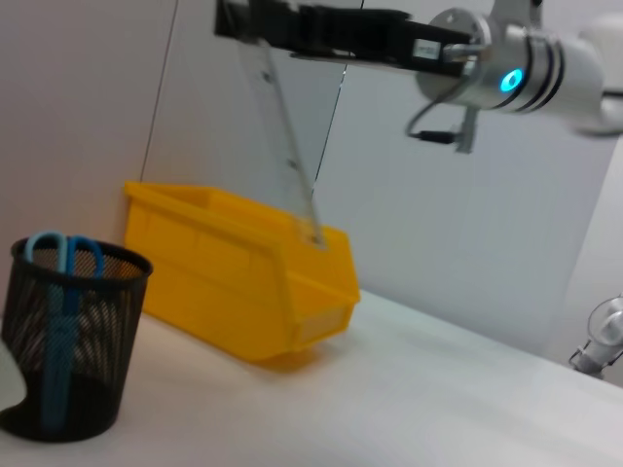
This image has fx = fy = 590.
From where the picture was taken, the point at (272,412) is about 455 mm away.
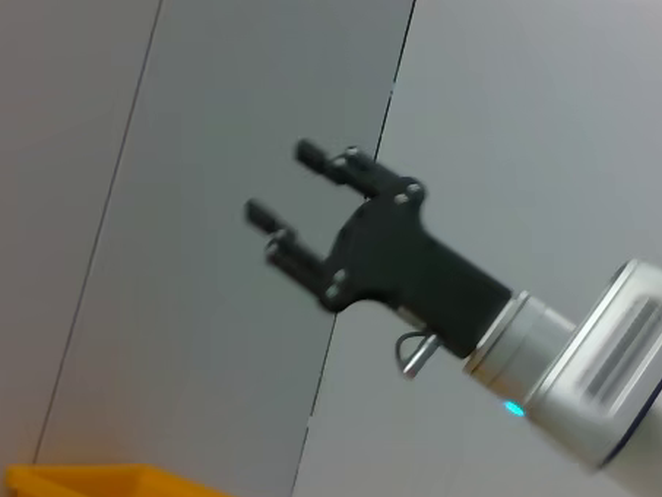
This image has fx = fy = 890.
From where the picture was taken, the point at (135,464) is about 668 mm away.
